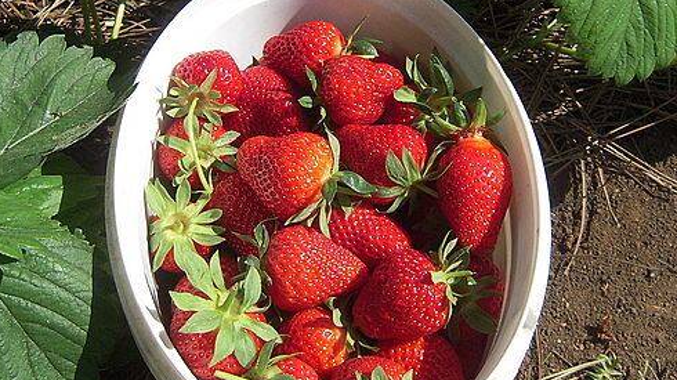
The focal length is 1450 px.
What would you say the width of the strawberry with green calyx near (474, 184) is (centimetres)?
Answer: 3.1 centimetres.
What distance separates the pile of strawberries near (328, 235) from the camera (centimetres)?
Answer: 58.3 centimetres.
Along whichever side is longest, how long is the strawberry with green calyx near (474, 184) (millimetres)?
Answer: 59 millimetres.
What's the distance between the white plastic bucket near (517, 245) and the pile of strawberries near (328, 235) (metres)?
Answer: 0.076 metres.
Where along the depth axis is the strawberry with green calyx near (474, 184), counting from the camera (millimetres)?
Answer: 576 millimetres.
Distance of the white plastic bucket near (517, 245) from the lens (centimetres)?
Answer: 58.4 centimetres.
